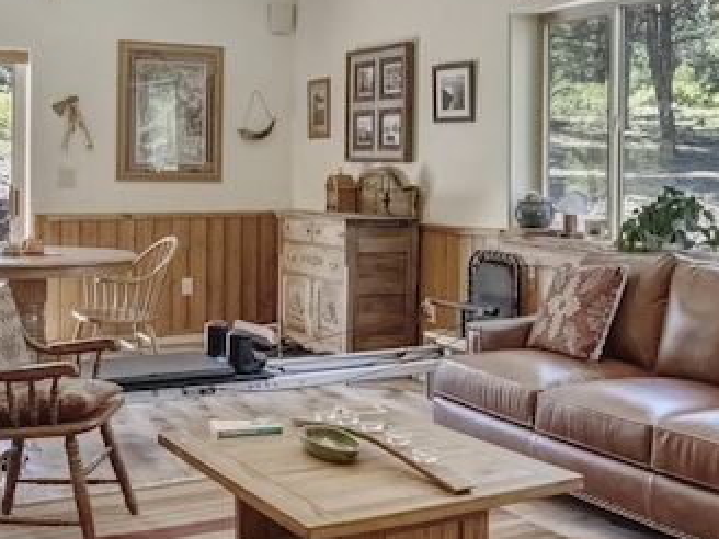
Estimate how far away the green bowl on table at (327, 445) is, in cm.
303.1
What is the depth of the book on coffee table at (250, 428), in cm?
328.1
